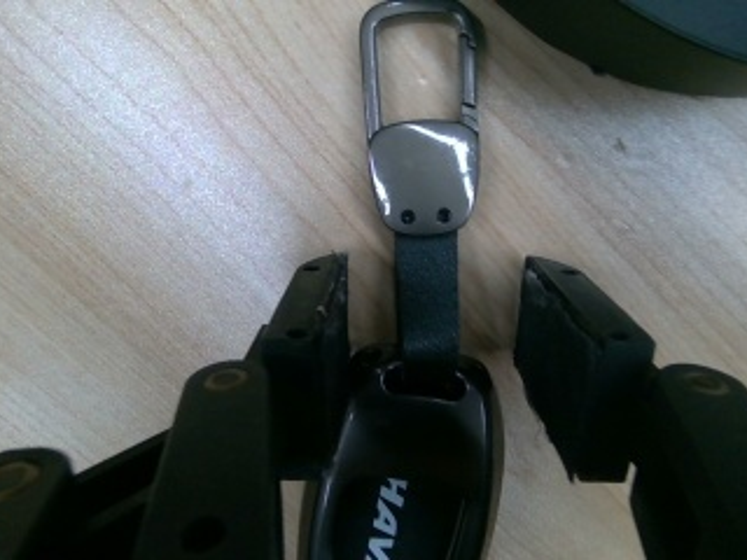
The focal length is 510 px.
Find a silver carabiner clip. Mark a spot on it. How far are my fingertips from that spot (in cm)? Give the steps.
Where the fingertips would meet: at (433, 318), depth: about 11.2 cm
Silver carabiner clip: at (423, 150), depth: about 9.1 cm
Forward = object depth - fingertip depth = 9.1 - 11.2 = -2.1 cm
Right of the fingertips: about -0.3 cm
Down from the fingertips: about -3.2 cm
Total distance = sqrt(forward^2 + right^2 + down^2) = sqrt((-2.1)^2 + (-0.3)^2 + (-3.2)^2) = 3.8 cm
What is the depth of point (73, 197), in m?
0.105
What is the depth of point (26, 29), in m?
0.096
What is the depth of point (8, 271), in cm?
10.9
